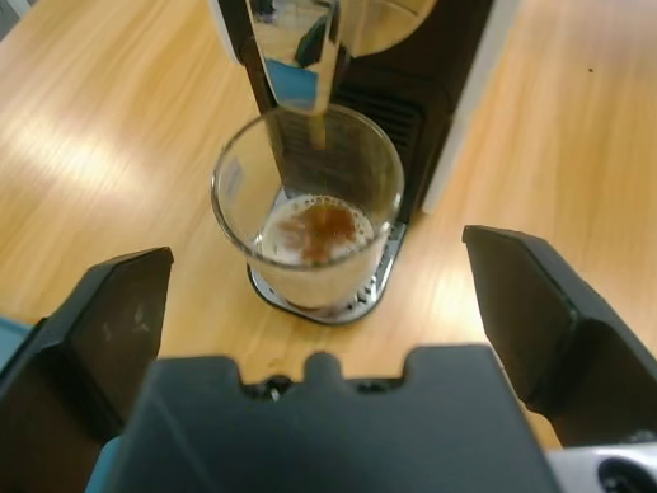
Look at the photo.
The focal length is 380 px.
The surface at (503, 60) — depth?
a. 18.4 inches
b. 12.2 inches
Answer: b.
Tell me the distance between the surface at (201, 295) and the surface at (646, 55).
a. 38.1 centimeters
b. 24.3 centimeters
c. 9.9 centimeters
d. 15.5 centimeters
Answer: a.
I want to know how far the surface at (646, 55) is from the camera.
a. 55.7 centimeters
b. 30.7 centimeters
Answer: b.
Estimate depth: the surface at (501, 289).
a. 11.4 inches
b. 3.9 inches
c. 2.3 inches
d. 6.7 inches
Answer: b.
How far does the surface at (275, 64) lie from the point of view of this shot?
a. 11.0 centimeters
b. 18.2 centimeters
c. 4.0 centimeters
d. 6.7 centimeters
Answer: a.
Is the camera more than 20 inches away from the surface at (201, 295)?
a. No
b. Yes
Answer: a.
